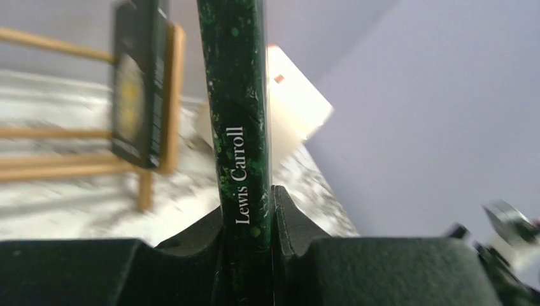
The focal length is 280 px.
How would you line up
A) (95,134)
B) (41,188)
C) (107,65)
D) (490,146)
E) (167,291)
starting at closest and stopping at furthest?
(167,291) < (41,188) < (95,134) < (107,65) < (490,146)

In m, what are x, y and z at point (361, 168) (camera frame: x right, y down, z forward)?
(0.275, 0.038, 0.855)

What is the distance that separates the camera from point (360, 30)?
0.792 meters

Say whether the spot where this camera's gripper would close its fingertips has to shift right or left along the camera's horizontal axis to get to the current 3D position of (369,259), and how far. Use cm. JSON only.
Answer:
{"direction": "right", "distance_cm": 1.9}

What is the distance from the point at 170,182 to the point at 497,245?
0.501 metres

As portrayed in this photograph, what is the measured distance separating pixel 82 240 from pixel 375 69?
0.889 metres

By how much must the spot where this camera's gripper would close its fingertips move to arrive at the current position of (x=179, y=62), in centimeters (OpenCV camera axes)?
(-11.5, -14.3, 21.3)

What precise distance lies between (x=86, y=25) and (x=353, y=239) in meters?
0.544

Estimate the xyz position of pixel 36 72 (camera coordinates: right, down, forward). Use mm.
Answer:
(-396, -140, 458)

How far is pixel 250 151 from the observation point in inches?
2.92

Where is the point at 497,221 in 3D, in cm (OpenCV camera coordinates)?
(27.2, 7.9, 33.0)

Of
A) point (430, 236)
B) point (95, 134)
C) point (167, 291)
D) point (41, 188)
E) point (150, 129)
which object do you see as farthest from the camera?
point (430, 236)

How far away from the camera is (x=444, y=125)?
0.712 metres

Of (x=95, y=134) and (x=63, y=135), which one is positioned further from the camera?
(x=95, y=134)

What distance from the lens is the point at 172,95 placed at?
36.0 cm

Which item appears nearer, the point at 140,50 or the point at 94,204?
the point at 140,50

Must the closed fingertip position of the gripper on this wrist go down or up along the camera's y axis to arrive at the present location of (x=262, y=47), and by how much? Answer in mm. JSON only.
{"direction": "up", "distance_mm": 46}

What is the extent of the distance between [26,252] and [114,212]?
43.6 cm

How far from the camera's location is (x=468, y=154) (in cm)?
68.4

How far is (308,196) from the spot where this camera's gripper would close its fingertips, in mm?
638

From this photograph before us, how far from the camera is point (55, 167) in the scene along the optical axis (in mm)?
311

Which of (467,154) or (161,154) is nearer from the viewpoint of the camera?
(161,154)

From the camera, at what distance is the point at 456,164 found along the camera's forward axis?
0.700 meters

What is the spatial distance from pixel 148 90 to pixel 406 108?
2.250 ft

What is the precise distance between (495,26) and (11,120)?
3.164 feet

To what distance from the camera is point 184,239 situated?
0.252 ft

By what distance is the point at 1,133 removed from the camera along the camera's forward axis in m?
0.343
